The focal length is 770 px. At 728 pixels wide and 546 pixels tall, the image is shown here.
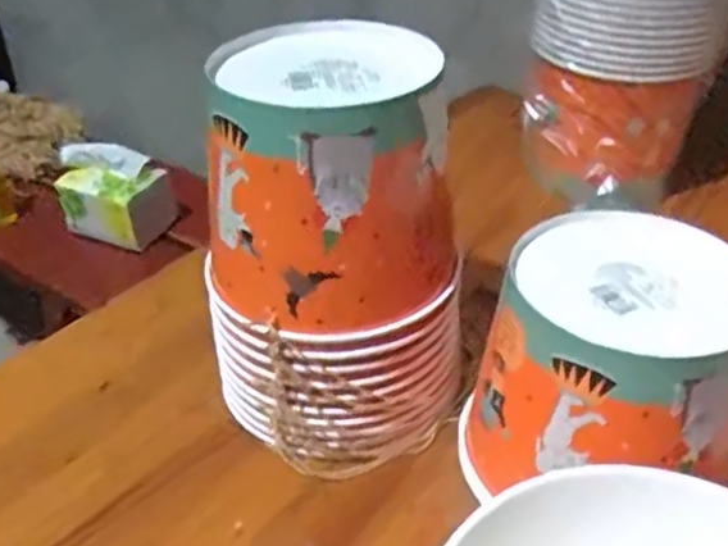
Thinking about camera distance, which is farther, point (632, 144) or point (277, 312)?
point (632, 144)

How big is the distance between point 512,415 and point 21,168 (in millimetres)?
1001

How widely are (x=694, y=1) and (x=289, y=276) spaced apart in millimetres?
430

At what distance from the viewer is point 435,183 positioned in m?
0.42

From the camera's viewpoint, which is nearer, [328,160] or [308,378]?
[328,160]

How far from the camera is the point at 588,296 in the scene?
0.42 meters

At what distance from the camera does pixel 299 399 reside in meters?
0.47

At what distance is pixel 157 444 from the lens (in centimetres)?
49.9

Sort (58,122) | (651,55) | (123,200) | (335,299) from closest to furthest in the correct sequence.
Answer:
(335,299), (651,55), (123,200), (58,122)

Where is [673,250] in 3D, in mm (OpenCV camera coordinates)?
(174, -13, 436)

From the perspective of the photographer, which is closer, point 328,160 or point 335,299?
point 328,160

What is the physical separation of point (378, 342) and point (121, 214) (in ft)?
2.19

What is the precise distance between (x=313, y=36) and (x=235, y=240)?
12.9 centimetres

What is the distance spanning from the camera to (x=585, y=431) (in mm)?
390

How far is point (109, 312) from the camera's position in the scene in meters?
0.58

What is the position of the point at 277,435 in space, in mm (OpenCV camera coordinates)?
(-55, 103, 490)

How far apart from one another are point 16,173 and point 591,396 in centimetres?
104.7

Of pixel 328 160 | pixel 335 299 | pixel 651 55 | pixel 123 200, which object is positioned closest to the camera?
pixel 328 160

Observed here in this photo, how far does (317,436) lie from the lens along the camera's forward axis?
48.7 cm

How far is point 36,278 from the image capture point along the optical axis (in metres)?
1.29

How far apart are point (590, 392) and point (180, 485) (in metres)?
0.26

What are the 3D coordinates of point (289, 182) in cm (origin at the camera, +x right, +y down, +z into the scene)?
(-3.9, -4.6, 39.5)

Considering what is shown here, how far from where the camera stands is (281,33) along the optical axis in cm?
46.2
